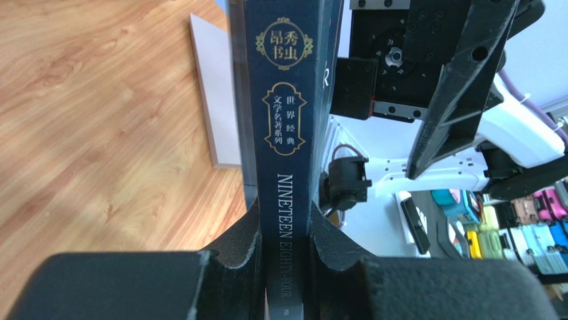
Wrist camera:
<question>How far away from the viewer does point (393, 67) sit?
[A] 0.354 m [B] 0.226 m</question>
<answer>[B] 0.226 m</answer>
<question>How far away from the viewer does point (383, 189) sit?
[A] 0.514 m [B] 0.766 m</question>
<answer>[A] 0.514 m</answer>
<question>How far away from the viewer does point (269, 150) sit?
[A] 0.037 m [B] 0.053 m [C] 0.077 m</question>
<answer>[C] 0.077 m</answer>
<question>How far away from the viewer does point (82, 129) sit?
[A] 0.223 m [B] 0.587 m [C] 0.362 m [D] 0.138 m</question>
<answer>[C] 0.362 m</answer>
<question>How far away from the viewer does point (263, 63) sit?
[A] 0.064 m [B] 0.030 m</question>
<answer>[A] 0.064 m</answer>
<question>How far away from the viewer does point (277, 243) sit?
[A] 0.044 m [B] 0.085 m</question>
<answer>[B] 0.085 m</answer>
